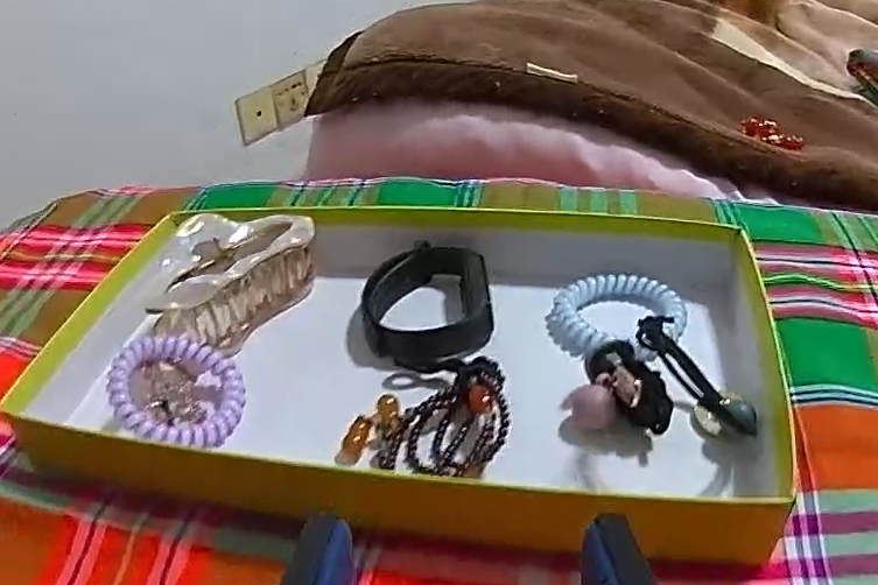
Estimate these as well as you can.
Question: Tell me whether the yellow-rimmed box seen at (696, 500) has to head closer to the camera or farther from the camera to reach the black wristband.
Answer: Farther

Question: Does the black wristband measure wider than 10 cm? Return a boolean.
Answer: False

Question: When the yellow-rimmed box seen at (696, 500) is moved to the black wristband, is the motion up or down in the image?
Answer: Up

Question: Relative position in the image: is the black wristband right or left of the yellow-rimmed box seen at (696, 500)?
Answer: Left

